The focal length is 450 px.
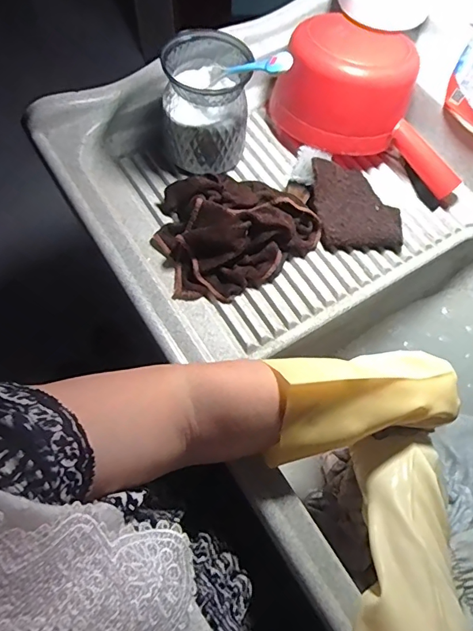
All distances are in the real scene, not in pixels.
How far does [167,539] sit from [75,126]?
476 mm

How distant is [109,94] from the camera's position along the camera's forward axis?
55.2cm

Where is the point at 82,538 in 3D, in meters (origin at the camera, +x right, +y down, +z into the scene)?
(-0.077, 0.111, 0.224)

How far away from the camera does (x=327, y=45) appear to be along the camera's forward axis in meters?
0.529

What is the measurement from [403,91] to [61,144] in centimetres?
41.5

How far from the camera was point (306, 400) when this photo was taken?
363mm

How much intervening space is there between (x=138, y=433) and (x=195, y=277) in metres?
0.240

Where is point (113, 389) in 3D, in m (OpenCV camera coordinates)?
(-0.083, 0.049, 0.300)

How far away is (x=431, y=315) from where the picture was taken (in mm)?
635

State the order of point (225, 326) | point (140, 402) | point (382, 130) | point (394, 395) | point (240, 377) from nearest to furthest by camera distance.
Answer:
point (140, 402) < point (240, 377) < point (394, 395) < point (225, 326) < point (382, 130)

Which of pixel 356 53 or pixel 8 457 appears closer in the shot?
pixel 8 457

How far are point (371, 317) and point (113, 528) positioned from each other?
431 mm

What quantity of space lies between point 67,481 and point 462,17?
2.361 feet

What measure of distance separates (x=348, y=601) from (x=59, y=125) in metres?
0.576

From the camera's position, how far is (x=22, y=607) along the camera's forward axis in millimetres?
186

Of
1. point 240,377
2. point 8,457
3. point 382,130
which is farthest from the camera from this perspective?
point 382,130

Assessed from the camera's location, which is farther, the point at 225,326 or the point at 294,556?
the point at 225,326

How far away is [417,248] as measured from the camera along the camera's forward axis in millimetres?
563

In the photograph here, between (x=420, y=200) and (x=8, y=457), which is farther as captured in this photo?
(x=420, y=200)

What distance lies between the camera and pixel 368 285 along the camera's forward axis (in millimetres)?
536

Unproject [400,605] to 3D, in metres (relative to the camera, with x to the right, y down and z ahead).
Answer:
(0.119, 0.211, 0.327)

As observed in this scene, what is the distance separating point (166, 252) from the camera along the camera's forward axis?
0.509 metres

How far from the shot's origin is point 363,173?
600mm
